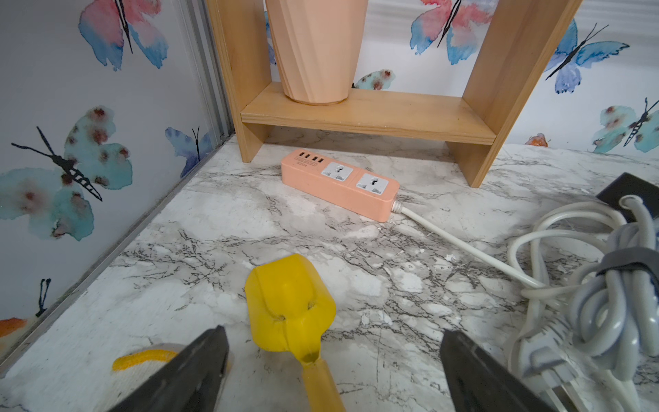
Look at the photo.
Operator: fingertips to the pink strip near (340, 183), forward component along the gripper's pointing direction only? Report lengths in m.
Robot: 0.204 meters along the approach axis.
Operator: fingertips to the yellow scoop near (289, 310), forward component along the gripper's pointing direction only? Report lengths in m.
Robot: 0.061 meters along the approach axis.
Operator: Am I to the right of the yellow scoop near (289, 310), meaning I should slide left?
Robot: yes
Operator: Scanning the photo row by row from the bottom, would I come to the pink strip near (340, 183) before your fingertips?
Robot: No.
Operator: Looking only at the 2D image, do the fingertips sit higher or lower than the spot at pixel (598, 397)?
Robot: The fingertips are higher in the 2D image.
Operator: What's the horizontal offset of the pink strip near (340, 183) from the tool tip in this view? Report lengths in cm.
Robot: Roughly 1.0 centimeters right.
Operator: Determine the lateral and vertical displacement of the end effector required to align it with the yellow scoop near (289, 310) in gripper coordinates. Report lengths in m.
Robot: It's 0.032 meters left and 0.054 meters down.
